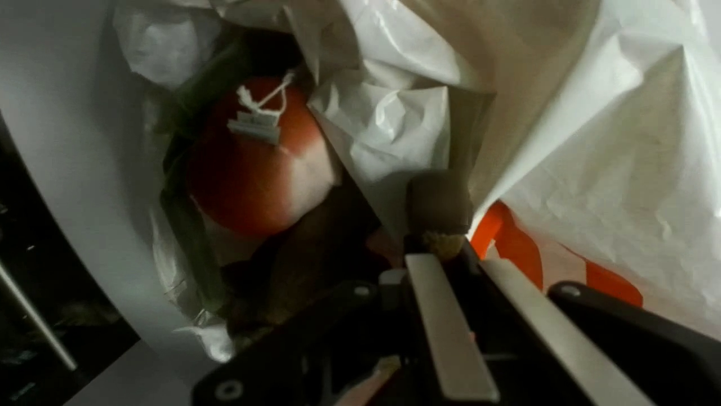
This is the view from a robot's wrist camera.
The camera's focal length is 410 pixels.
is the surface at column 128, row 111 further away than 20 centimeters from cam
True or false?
true
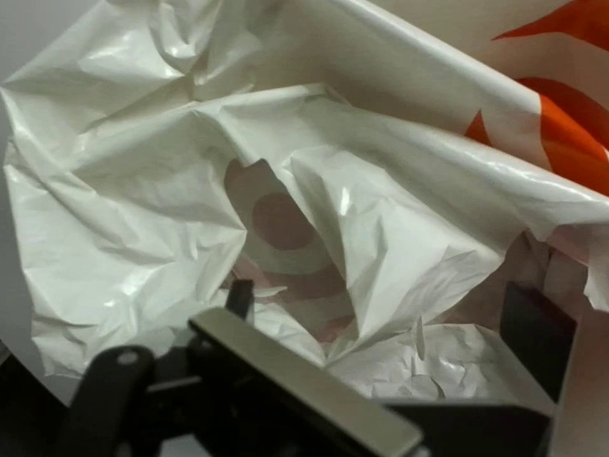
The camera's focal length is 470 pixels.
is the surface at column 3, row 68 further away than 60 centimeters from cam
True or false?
false
